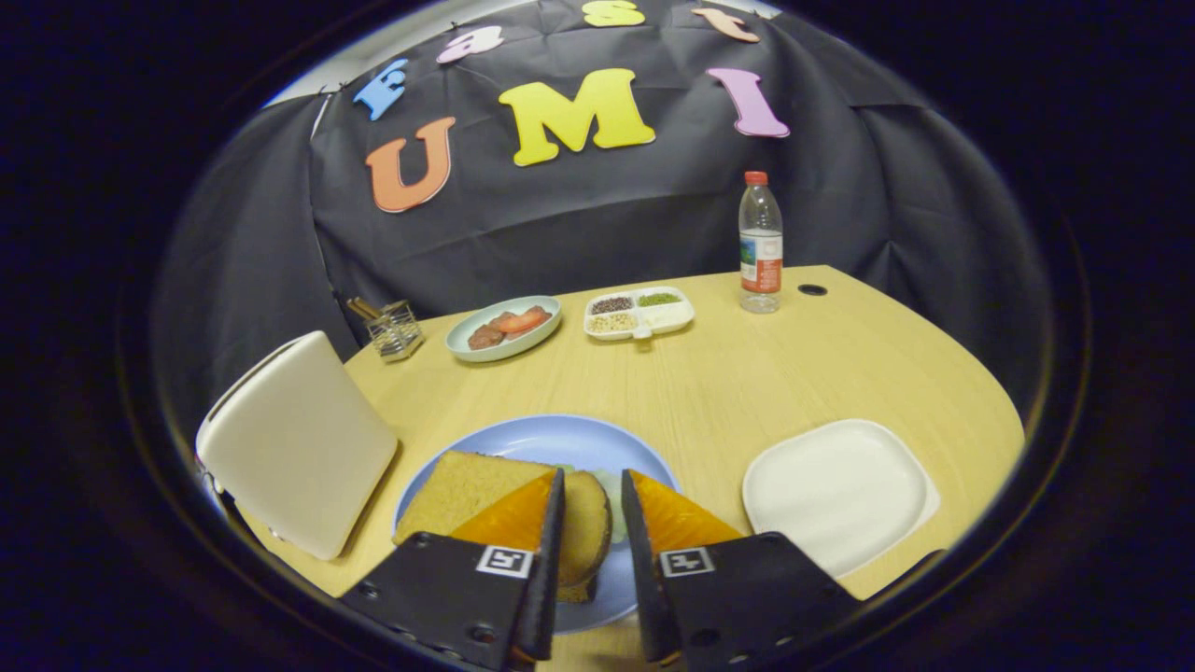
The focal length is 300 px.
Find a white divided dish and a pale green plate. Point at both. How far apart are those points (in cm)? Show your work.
White divided dish: at (639, 314), depth ≈ 44.5 cm
Pale green plate: at (504, 329), depth ≈ 47.4 cm
Difference across the image ≈ 21.7 cm
Depth difference = 47.4 − 44.5 = 2.9 cm
Total distance = √(difference across the image² + depth difference²) = √(21.7² + 2.9²) = 21.9 cm
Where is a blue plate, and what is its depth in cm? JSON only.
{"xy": [561, 441], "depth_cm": 22.7}
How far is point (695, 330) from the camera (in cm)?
40.6
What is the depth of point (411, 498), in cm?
15.0
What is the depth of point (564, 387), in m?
0.327
